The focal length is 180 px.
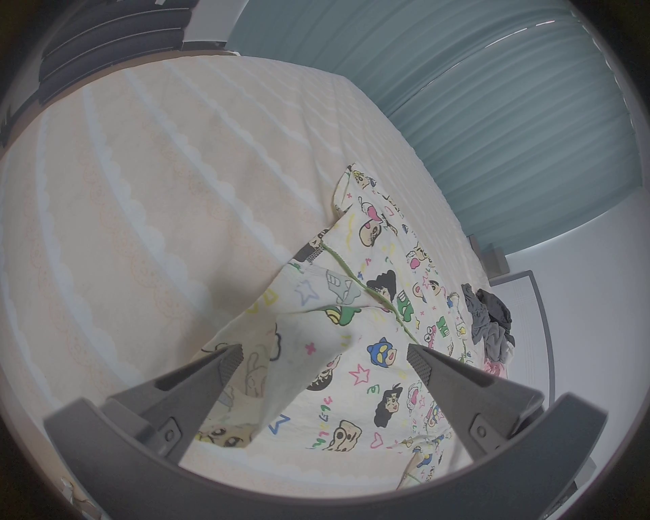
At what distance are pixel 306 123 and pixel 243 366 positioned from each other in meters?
0.355

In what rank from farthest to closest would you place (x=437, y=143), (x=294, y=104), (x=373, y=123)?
(x=437, y=143) → (x=373, y=123) → (x=294, y=104)

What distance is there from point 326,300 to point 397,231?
21.8 cm

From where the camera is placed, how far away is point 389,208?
12.70 inches

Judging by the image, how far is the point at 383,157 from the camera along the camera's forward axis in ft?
1.463

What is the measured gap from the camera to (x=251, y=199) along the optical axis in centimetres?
15.8

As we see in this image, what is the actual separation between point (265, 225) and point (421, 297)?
0.956 feet

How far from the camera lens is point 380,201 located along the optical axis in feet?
1.022

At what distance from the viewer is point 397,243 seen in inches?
11.42

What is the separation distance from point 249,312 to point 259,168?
152 millimetres

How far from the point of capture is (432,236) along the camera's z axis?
1.562 feet

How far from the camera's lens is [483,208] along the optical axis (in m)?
1.122

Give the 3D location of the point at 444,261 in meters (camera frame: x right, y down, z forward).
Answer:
(0.377, 0.005, 0.486)

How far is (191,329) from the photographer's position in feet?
0.316

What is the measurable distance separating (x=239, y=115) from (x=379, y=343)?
35.0 cm

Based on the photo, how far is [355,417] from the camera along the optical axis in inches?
5.43

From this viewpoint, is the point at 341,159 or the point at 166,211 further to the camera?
the point at 341,159

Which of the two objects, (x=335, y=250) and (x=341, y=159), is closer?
(x=335, y=250)

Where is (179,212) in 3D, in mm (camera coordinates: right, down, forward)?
(-117, -38, 114)

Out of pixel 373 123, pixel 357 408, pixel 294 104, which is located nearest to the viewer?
pixel 357 408

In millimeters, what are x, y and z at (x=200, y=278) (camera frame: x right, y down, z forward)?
(-90, 14, 111)

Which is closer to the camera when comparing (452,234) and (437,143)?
(452,234)

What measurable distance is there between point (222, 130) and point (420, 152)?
140.2cm
